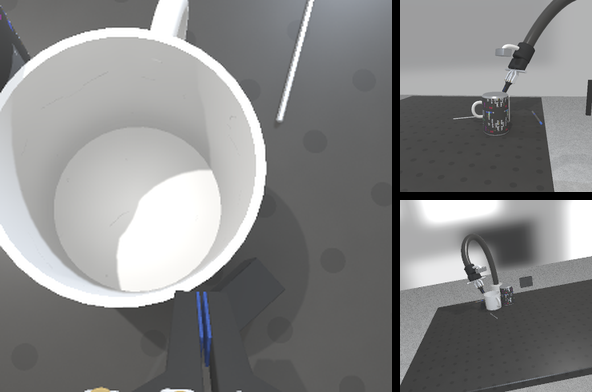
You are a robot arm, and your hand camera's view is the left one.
Find the depth of the mug at x=122, y=164.
20.9 cm.
is the camera less than 10 cm away from the spot at pixel x=339, y=181
Write 1 for yes and 0 for no.
0
Tell me the distance from the viewpoint to the spot at pixel x=65, y=235.
19.9 cm.
i need the depth for the spot at pixel x=198, y=214
20.7 cm.
